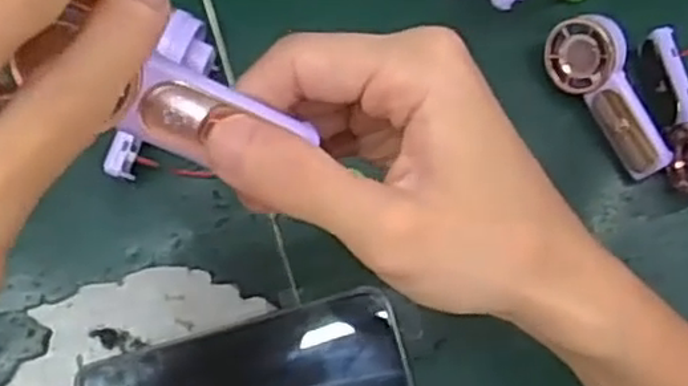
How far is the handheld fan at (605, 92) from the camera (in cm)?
45.4
